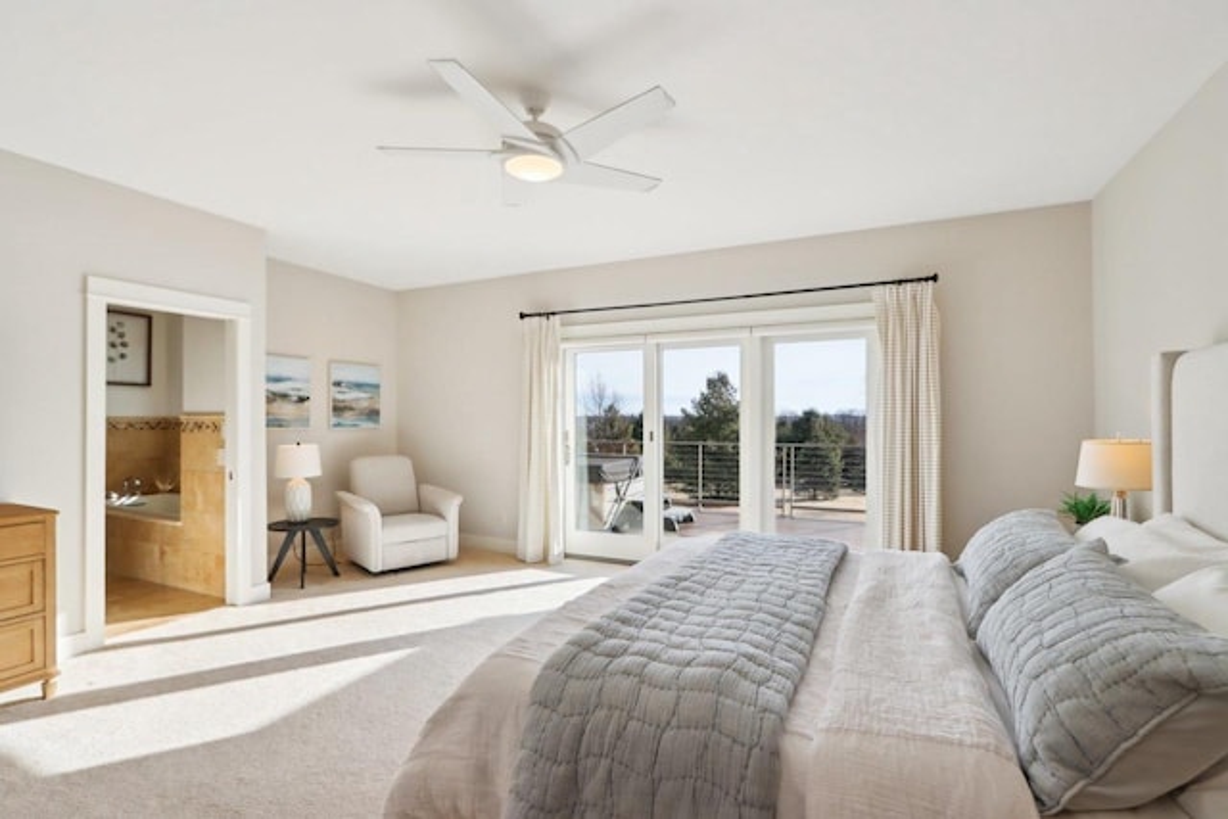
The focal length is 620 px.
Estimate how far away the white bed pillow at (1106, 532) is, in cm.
243.9
